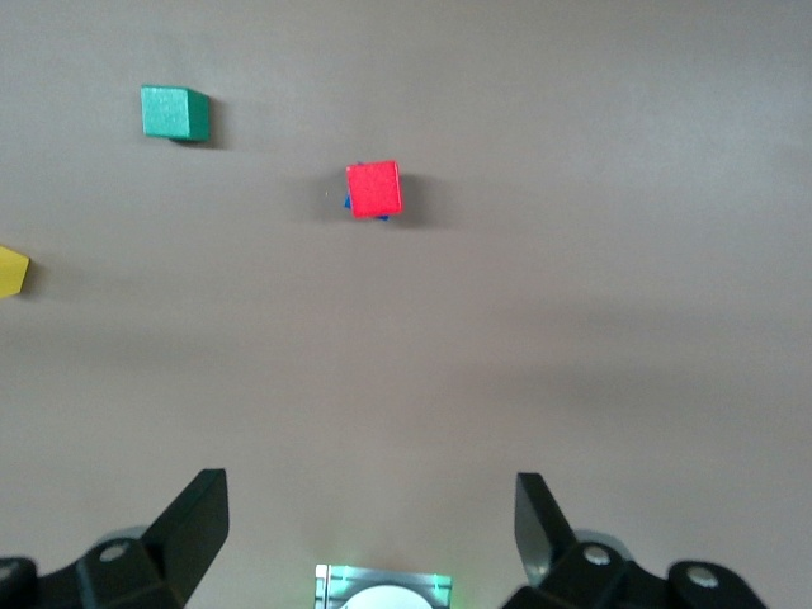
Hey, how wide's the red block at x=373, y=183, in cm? 4.8 centimeters.
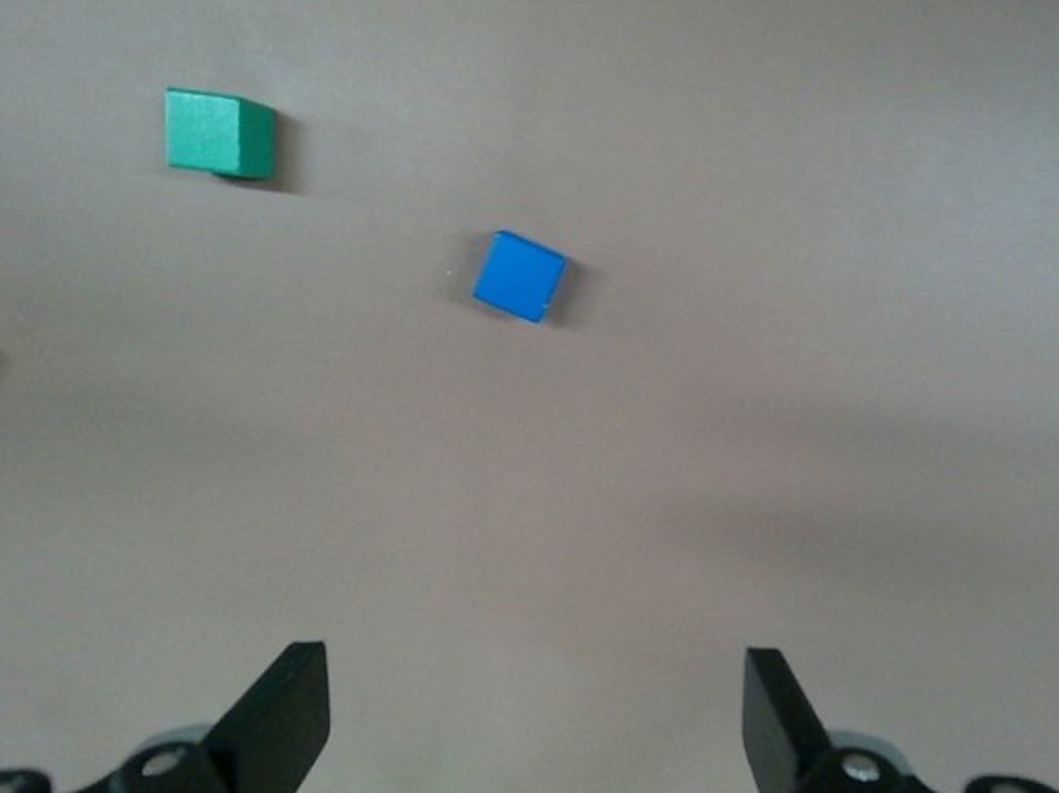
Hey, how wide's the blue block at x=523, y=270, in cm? 5.0 centimeters.
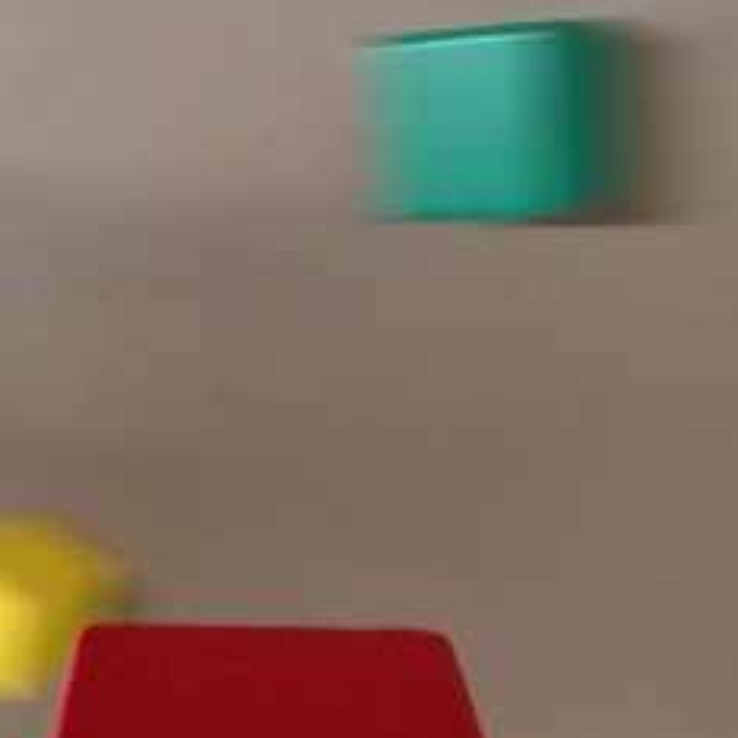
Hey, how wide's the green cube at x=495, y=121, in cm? 4.8 centimeters.
